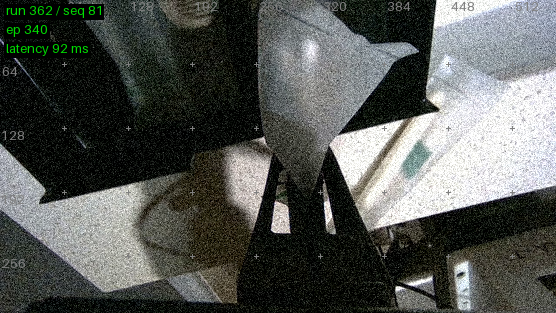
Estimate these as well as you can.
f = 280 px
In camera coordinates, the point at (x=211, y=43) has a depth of 16 centimeters.
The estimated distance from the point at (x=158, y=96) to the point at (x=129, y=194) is 11 centimeters.
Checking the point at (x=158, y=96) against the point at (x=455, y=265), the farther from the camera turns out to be the point at (x=455, y=265).
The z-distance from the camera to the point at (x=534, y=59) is 19 centimeters.
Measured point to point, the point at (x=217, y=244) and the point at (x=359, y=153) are 16 centimeters apart.
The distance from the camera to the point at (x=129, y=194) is 23 centimeters.
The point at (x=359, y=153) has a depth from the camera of 23 centimeters.
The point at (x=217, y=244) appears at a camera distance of 27 centimeters.
